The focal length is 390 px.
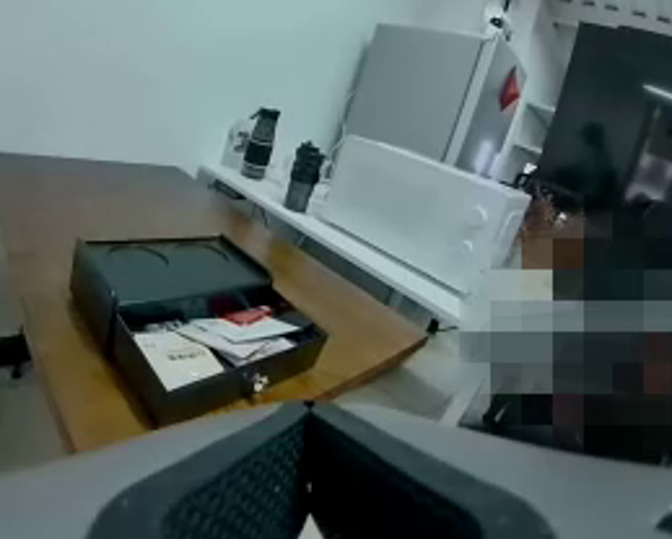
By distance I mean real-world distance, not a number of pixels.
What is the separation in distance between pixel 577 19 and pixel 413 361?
358.8cm

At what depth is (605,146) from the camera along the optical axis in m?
1.16

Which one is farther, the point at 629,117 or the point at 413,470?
the point at 629,117

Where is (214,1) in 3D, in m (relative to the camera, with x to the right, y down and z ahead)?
(-0.366, -0.816, 0.987)

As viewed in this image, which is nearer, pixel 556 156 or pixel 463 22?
pixel 556 156

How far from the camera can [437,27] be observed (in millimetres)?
1832

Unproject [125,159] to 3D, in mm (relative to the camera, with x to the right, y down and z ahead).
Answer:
(-640, -324, 1060)

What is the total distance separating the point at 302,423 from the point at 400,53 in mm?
1559

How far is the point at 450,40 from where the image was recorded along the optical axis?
1255mm

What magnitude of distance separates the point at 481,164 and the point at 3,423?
73.94 inches

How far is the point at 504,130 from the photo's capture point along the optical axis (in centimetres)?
156.1

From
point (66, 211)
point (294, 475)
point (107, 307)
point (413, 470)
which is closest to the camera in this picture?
point (413, 470)

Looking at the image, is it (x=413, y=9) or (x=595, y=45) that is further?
(x=413, y=9)

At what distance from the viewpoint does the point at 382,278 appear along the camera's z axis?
34.63 inches

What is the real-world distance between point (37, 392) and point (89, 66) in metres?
1.00

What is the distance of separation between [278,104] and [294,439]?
1455 millimetres

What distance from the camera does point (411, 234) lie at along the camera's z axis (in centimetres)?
91.4

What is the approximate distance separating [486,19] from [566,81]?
88.7 centimetres

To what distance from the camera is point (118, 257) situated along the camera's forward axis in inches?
17.87

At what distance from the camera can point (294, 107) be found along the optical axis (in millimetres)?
1442

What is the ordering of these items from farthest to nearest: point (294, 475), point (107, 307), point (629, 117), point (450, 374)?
point (450, 374)
point (629, 117)
point (107, 307)
point (294, 475)

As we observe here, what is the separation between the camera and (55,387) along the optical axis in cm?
33.0

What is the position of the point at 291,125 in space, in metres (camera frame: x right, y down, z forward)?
(-0.172, -0.572, 1.480)
